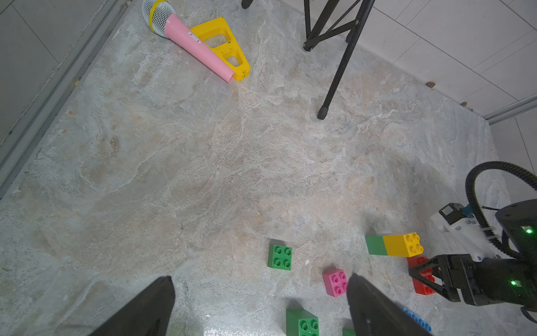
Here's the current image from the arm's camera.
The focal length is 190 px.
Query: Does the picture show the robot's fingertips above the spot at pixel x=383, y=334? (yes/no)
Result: yes
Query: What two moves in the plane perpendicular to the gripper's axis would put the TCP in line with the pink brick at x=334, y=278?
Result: 12.0 centimeters right, 18.4 centimeters down
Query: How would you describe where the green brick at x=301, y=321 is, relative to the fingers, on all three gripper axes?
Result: 5.6 centimeters right, 19.2 centimeters down, 8.2 centimeters forward
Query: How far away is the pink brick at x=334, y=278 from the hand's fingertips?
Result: 25.9 centimeters
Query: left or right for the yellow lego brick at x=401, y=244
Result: right
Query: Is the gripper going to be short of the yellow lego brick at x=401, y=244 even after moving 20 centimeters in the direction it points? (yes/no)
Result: no
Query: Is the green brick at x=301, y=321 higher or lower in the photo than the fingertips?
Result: lower
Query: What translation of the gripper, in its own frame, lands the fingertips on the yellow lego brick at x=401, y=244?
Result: 23.7 centimeters right, 14.7 centimeters down, 16.9 centimeters forward
